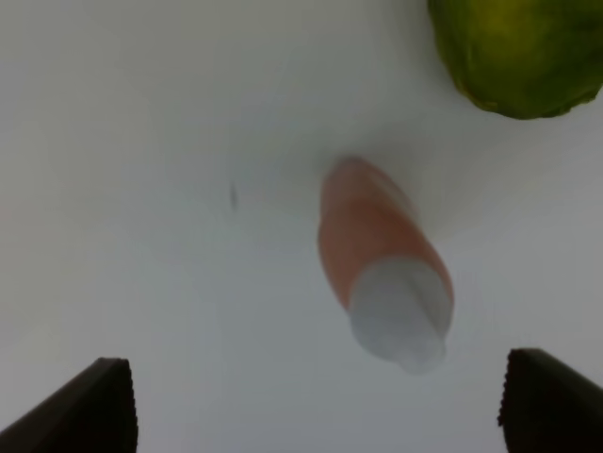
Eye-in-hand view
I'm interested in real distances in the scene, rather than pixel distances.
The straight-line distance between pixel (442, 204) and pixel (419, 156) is 2 cm.
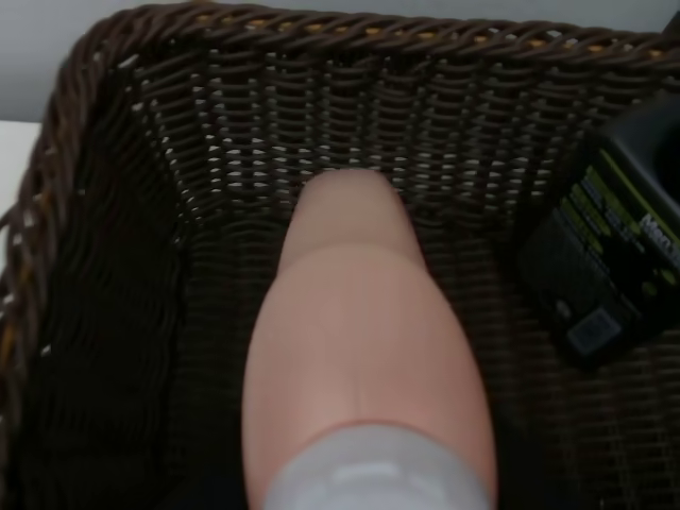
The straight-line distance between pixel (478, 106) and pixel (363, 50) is 5 cm.
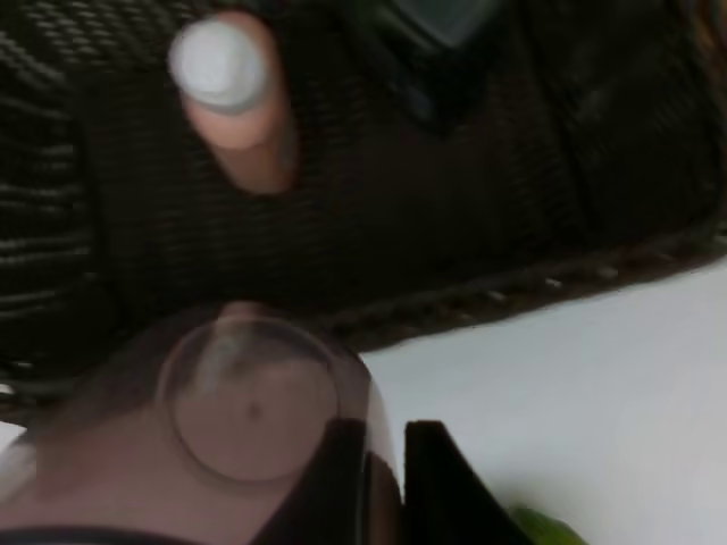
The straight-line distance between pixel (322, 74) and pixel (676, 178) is 17 cm.
